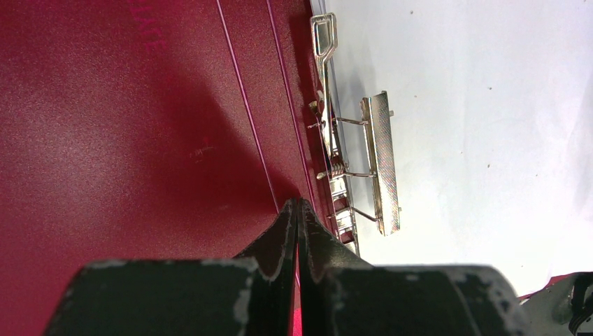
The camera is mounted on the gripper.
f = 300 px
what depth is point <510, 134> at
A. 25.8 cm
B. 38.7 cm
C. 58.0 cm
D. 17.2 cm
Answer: D
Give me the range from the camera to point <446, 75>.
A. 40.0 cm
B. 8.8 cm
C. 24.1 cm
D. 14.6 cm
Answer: D
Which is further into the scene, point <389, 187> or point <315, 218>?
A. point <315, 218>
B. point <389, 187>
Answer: B
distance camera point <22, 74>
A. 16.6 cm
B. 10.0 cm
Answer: B
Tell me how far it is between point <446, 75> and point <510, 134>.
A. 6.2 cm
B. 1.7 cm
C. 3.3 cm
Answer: A
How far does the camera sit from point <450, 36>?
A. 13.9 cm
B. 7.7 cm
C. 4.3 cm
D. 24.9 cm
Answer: A
